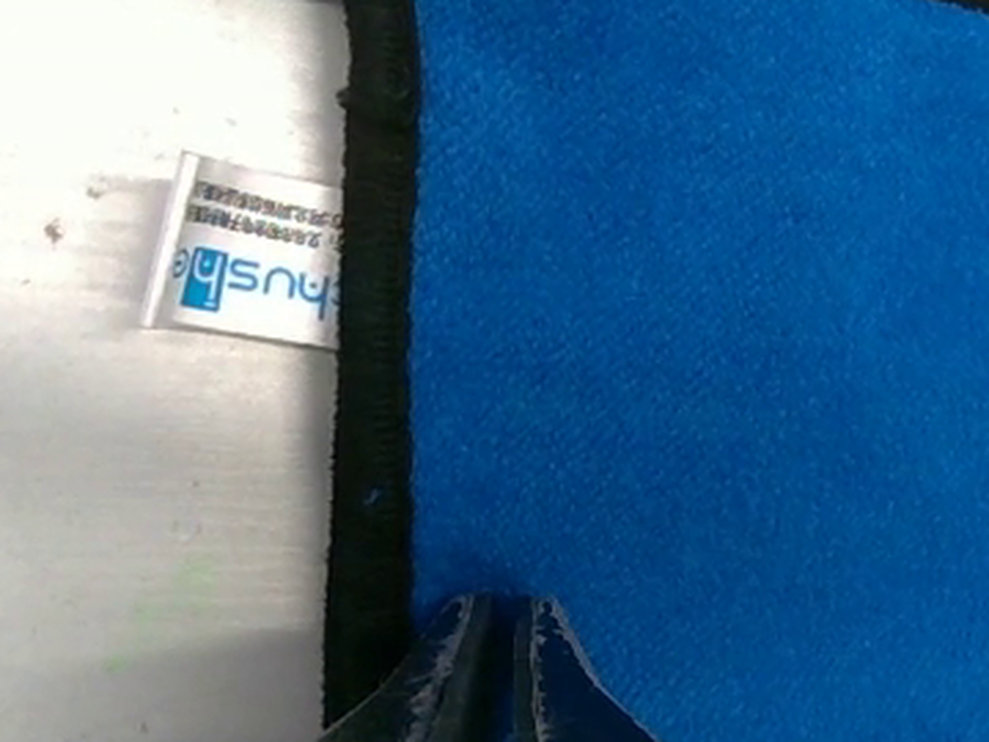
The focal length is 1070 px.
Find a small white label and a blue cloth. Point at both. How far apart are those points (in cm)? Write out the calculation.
Small white label: at (251, 237), depth ~ 13.7 cm
Blue cloth: at (927, 375), depth ~ 18.2 cm
Gap across the image ~ 10.3 cm
Depth gap = 18.2 - 13.7 = 4.5 cm
Straight-line distance = sqrt(gap across the image**2 + depth gap**2) = sqrt(10.3**2 + 4.5**2) = 11.2 cm
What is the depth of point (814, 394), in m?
0.17
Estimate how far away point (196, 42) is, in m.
0.13
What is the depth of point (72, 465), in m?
0.13
